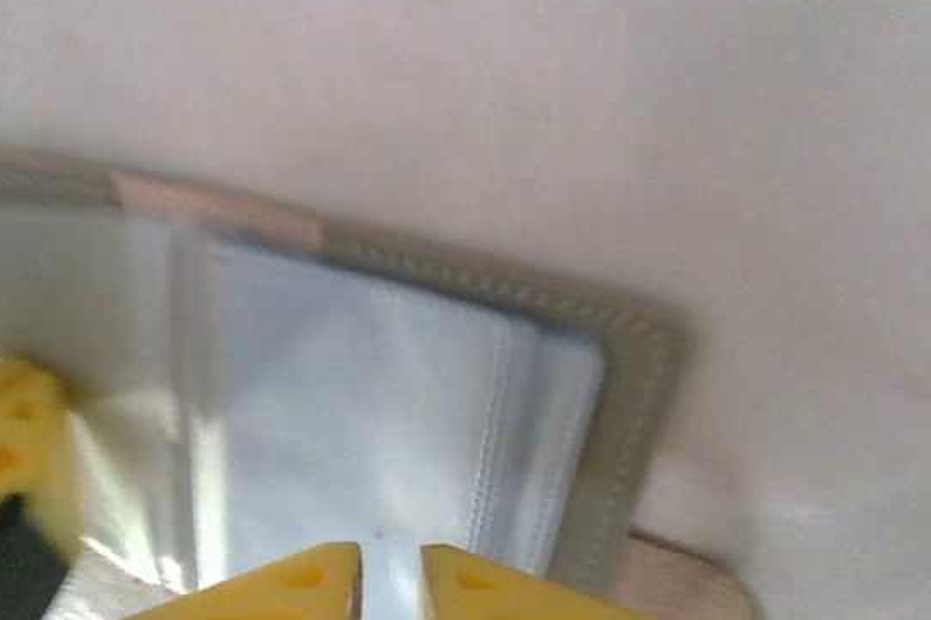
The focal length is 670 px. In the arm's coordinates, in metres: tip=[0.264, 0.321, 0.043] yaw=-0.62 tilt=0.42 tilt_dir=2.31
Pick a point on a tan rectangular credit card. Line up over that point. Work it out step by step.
Tan rectangular credit card: pixel (684, 583)
Going straight down, the gripper lands at: (454, 473)
Offset right in the picture ≈ 0.040 m
Offset up in the picture ≈ -0.012 m
Picture right, in the arm's axes = (cos(yaw), sin(yaw)) = (cos(-0.62), sin(-0.62)) = (0.814, -0.581)
Picture up, in the arm's axes = (-sin(yaw), cos(yaw)) = (0.581, 0.814)
Move = offset right * picture right + offset up * picture up = 0.040 * (0.814, -0.581) + (-0.012) * (0.581, 0.814) = (0.026, -0.033) m
Goal = tip + move = (0.264, 0.321) + (0.026, -0.033) = (0.290, 0.288) m
Distance to move = sqrt(0.026^2 + (-0.033)^2) = 0.042 m
Lined up before the move (within 0.02 m)? 0.042 >= 0.02, so no
